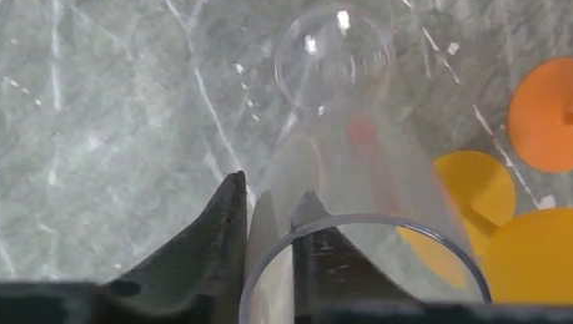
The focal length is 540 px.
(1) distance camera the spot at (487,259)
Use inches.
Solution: Roughly 9.1 in.
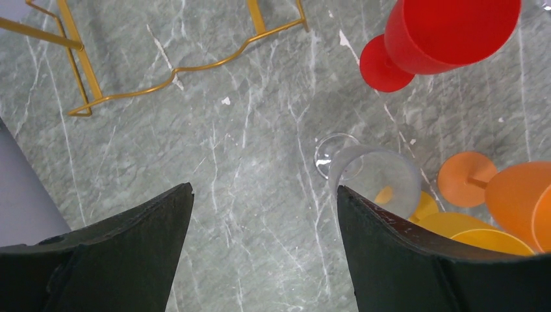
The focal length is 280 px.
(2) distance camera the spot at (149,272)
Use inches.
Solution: Roughly 3.9 in.
